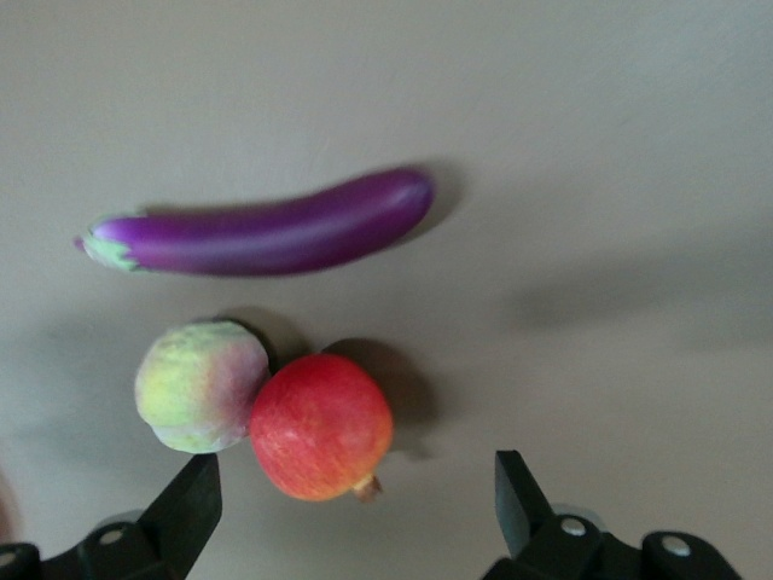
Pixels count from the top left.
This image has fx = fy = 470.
Which one, the red fruit at (320, 422) or the yellow-green fruit at (202, 375), is not the rightmost of the two? -> The yellow-green fruit
Tap the yellow-green fruit at (202, 375) on its side nearest the red fruit at (320, 422). Does it scoot left or right as the camera sees it? -> Left
